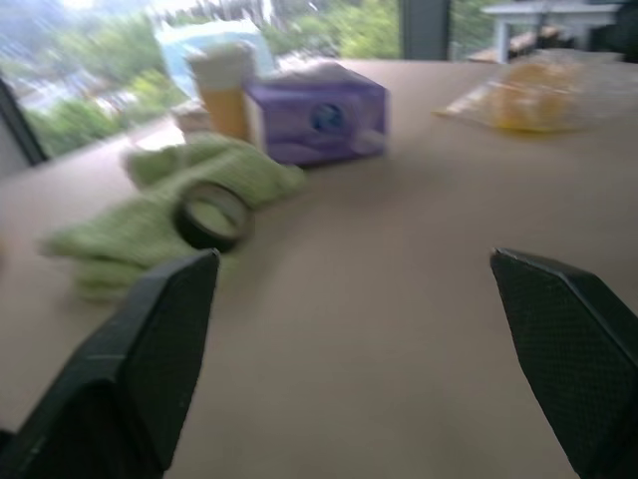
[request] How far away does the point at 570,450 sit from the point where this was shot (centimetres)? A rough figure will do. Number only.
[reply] 7
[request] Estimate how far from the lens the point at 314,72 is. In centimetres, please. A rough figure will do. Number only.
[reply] 35
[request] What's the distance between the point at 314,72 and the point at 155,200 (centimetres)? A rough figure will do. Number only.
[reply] 18
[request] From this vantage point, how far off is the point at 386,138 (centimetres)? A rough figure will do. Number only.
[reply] 34
